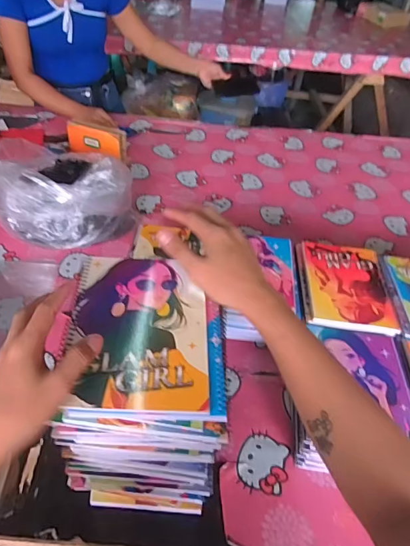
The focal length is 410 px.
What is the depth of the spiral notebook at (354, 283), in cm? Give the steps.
Endpoints: (297, 245), (400, 332)
Physical size ≈ 24.7 cm
Size in the image = sqrt((400 - 297)^2 + (332 - 245)^2) = 135 px
Distance from the camera = focal length * physical size / size in the image = 410 * 24.7 / 135 = 75.0 cm
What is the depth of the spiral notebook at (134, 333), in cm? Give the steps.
Endpoints: (141, 259), (142, 410)
Physical size ≈ 16.5 cm
Size in the image = sqrt((142 - 141)^2 + (410 - 259)^2) = 151 px
Distance from the camera = focal length * physical size / size in the image = 410 * 16.5 / 151 = 44.8 cm
